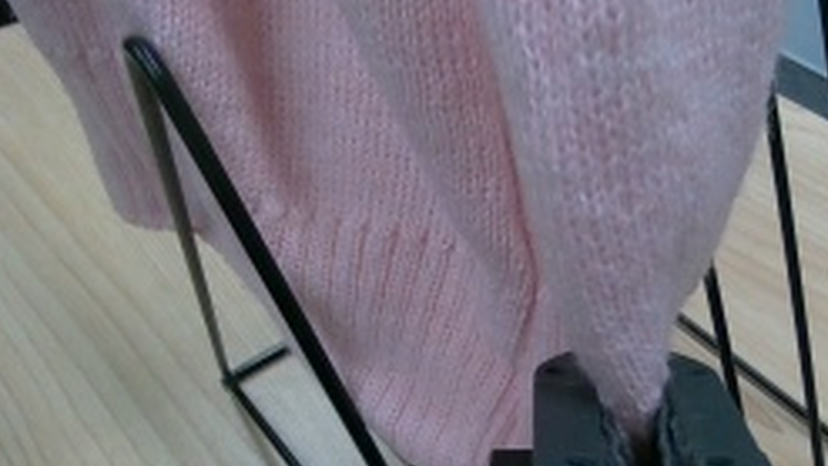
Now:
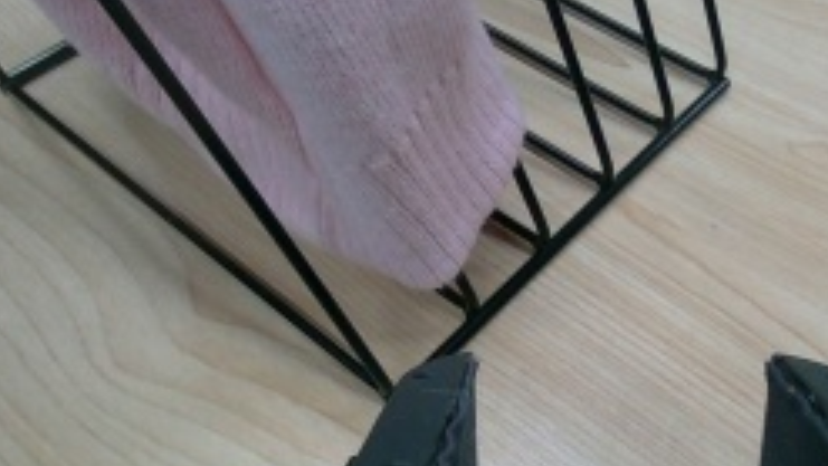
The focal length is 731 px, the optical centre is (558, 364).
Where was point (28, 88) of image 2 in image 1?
[246, 386]
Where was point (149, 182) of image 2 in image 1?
out of view
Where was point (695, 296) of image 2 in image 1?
out of view
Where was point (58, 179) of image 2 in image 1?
out of view
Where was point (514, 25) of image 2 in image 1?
hidden
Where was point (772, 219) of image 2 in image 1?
out of view
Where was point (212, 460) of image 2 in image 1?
out of view
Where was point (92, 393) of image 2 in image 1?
out of view
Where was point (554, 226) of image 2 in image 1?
out of view
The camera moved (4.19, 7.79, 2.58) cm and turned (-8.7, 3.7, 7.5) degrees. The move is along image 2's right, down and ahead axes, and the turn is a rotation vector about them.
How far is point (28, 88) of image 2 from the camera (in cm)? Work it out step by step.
Same point in image 1: (246, 386)
Lens distortion: small
Without the rotation = (246, 386) rotated by (8.7, -3.7, -7.5) degrees = (186, 319)
Disparity in y = 319 − 88 = 231 px
Pixels from centre = 319 − 364 = -45 px
Depth = (focal length × move down − pixels from centre × move ahead) ÷ disparity = (731 × 7.79 − (-45) × 2.58) ÷ 231 = (5694.49 − (-116.1)) ÷ 231 = 5810.59 ÷ 231 = 25.2 cm
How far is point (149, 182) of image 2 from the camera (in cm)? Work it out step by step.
Same point in image 1: out of view, so can't triangulate
Estimated depth ≈ 22.8 cm
